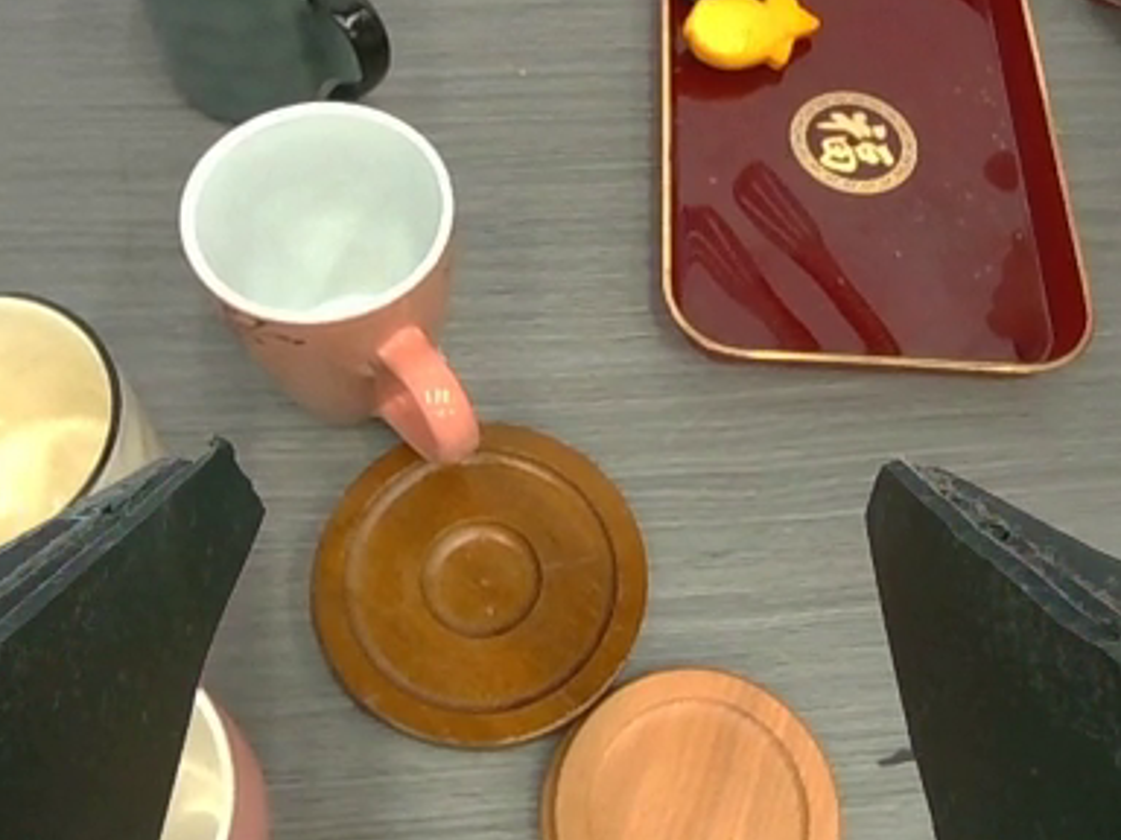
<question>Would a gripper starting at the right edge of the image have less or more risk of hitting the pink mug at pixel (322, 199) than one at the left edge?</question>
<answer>less</answer>
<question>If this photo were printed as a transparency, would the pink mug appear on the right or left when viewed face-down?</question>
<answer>right</answer>
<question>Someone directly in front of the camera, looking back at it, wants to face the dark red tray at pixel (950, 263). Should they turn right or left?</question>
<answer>left</answer>
